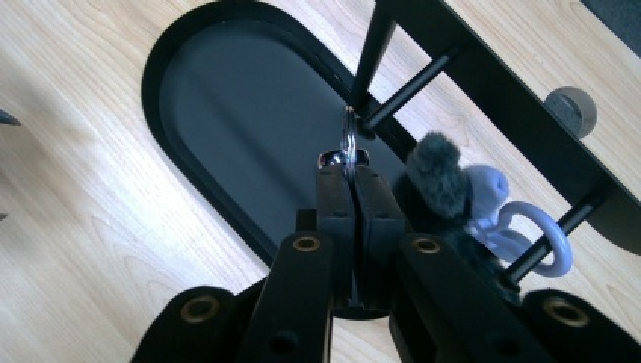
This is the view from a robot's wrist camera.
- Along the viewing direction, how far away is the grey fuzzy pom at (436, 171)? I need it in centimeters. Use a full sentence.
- The camera sees the grey fuzzy pom at (436, 171) at a depth of 15.1cm.
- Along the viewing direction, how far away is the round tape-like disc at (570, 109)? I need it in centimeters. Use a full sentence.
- The camera sees the round tape-like disc at (570, 109) at a depth of 29.7cm.
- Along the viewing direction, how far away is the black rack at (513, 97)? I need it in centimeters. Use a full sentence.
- The camera sees the black rack at (513, 97) at a depth of 10.4cm.
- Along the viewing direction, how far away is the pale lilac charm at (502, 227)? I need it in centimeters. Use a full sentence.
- The camera sees the pale lilac charm at (502, 227) at a depth of 15.0cm.
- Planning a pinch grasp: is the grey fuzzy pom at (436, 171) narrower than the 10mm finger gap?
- Nope
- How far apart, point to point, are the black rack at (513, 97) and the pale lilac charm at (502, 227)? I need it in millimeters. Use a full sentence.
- The distance from the black rack at (513, 97) to the pale lilac charm at (502, 227) is 70mm.
